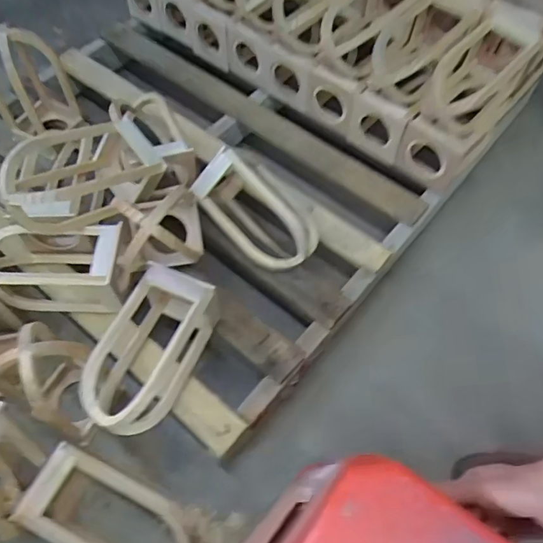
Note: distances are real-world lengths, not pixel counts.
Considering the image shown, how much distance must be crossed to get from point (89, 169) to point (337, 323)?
1.846 feet

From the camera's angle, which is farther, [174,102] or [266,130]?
[174,102]

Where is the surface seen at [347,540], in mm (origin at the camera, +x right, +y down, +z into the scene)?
(60, 211, 383)

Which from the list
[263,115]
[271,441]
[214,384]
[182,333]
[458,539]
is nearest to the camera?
[458,539]

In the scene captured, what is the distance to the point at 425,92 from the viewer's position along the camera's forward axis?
3.336 feet

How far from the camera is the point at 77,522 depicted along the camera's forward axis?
2.655 feet

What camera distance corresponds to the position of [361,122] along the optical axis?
3.540 ft

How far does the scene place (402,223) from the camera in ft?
3.388

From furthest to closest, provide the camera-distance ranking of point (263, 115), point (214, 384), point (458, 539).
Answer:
point (263, 115) → point (214, 384) → point (458, 539)

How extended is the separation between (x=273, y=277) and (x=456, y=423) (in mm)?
477

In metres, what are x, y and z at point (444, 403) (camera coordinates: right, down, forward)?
(0.368, 0.283, 1.046)

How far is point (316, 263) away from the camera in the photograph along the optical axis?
1.026 m

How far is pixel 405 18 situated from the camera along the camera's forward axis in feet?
3.159

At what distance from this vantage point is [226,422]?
80.0 centimetres

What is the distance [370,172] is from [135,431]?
70.1 cm

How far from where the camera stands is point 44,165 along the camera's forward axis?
3.873ft

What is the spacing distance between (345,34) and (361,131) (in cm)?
22.0

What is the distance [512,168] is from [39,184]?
3.641 ft

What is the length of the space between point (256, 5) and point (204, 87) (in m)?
0.279

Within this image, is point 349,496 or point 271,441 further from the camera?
point 271,441

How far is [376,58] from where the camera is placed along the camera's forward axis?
102.8 cm

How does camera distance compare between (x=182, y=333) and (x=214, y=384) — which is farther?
(x=214, y=384)

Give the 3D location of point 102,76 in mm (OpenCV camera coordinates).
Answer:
(-437, -505, 1268)
